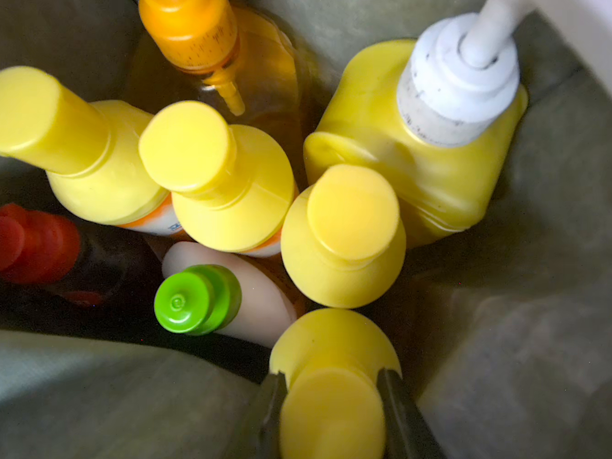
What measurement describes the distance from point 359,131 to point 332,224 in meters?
0.05

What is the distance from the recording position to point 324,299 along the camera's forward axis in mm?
127

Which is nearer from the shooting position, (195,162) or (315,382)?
(315,382)

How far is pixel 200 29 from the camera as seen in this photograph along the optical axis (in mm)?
132

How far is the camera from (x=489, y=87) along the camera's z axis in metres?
0.09

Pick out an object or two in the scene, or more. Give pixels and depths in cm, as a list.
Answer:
- orange pump bottle (214, 47): 14.1 cm
- white green-capped bottle (196, 299): 13.8 cm
- dark red-capped bottle (23, 244): 13.7 cm
- small orange bottle (196, 28): 13.1 cm
- big yellow bottle (404, 152): 12.1 cm

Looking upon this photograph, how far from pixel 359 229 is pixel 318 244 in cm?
1.5

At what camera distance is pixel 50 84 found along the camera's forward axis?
106mm

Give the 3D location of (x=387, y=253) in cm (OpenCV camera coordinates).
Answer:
(3.2, 0.8, 11.7)

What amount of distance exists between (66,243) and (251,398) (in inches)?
4.22

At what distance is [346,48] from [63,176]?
0.14 meters

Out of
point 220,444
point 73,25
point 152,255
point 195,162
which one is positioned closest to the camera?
point 195,162

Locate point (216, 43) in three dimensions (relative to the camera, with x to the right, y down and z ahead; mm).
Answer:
(-40, -79, 141)

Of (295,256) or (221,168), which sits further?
(295,256)

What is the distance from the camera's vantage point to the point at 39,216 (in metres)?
0.15

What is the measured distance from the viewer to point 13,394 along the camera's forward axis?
11.8 cm

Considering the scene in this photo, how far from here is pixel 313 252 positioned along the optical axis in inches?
4.69

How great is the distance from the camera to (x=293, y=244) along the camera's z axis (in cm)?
12.8
